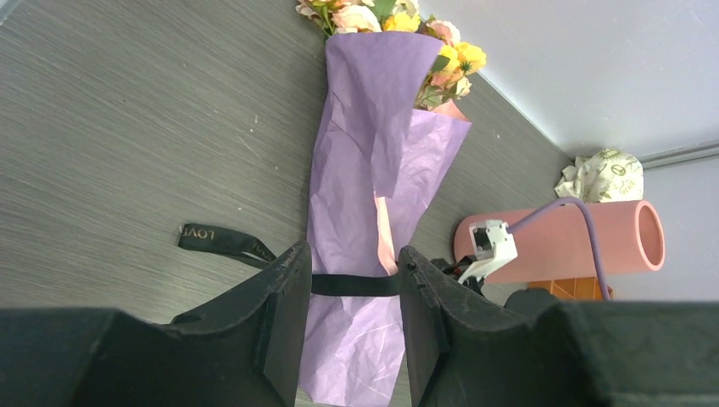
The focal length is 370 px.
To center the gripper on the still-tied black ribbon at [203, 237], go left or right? left
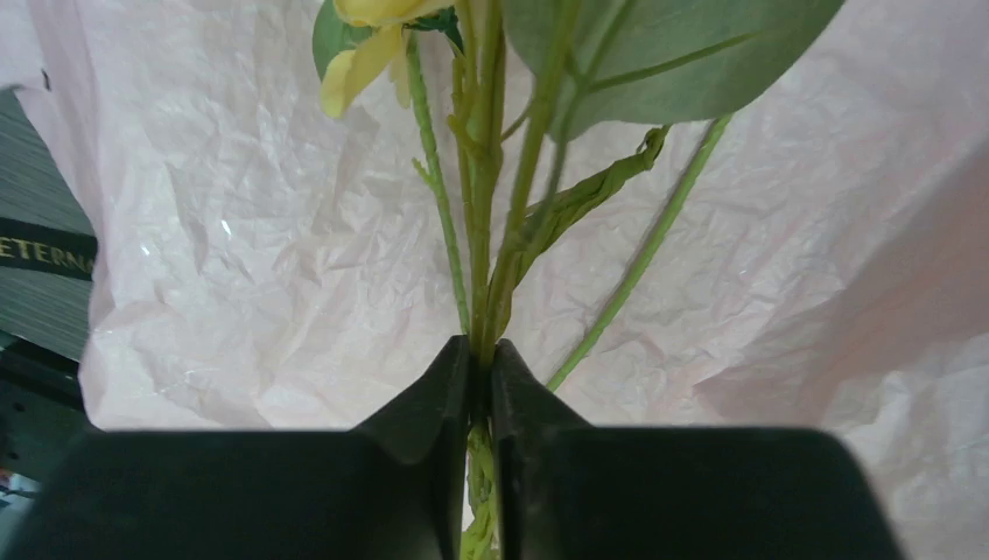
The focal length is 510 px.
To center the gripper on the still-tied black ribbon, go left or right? left
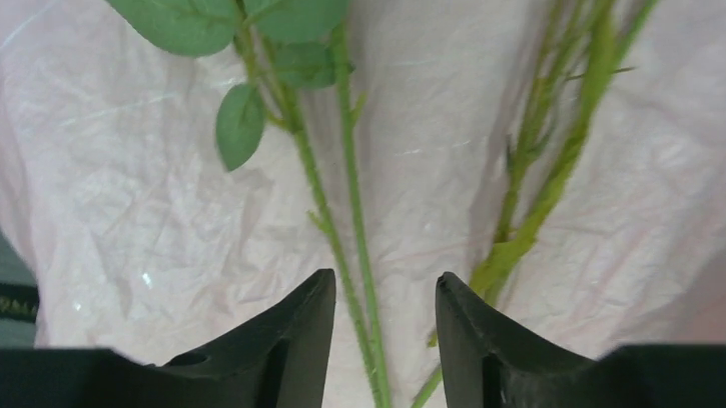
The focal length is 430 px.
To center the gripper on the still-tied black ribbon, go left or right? left
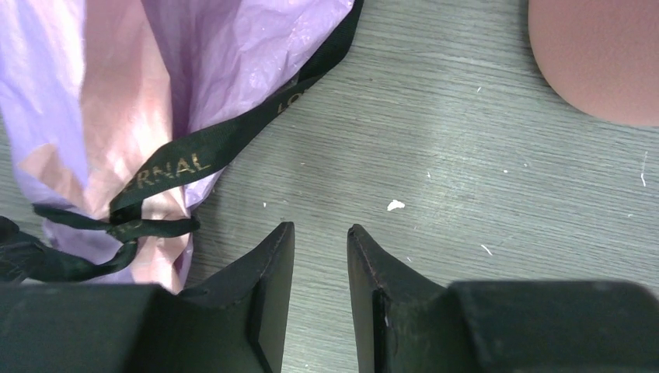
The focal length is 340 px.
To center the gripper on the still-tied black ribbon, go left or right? left
